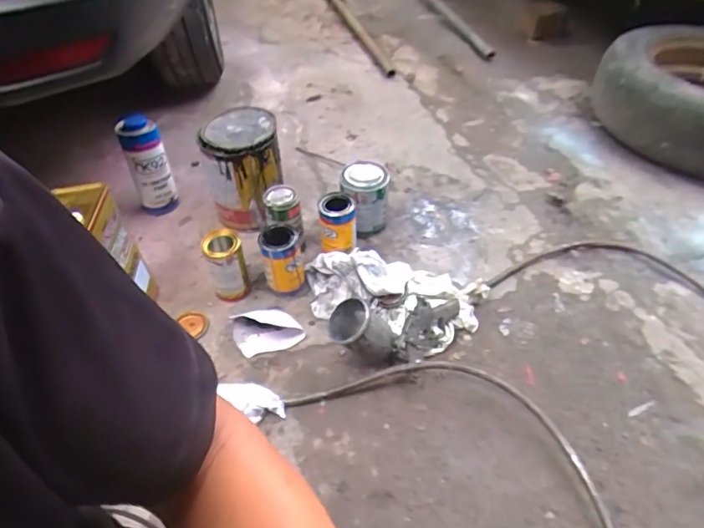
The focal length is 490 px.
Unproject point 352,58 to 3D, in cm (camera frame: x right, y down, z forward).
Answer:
(0.2, -74.6, 179.6)

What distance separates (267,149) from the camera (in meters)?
0.959

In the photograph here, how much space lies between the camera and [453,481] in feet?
2.411

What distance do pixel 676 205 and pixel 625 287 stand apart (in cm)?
32.6

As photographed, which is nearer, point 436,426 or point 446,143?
point 436,426

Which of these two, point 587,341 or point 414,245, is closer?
point 587,341

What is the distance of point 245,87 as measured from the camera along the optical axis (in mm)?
1505

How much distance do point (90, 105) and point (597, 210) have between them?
1.197 m

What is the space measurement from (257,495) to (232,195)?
0.798 m

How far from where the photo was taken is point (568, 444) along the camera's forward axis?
29.11 inches

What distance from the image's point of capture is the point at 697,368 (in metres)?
0.837

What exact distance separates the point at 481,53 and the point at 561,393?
1.272 metres

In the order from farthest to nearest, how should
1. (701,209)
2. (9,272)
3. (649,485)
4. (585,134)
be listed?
(585,134), (701,209), (649,485), (9,272)

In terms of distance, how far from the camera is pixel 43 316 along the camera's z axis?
206mm

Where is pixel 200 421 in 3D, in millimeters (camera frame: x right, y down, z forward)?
(-90, 94, 295)

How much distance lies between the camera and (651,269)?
991mm

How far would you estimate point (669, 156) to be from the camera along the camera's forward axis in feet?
3.975

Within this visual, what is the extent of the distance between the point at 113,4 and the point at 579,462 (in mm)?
1056

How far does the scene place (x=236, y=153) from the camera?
930 mm

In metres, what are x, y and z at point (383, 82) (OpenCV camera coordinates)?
(0.100, -0.583, 1.584)

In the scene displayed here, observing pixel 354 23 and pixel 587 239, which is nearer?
pixel 587 239

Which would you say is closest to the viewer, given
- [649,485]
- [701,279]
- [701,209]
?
[649,485]

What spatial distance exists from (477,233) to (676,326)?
401 mm
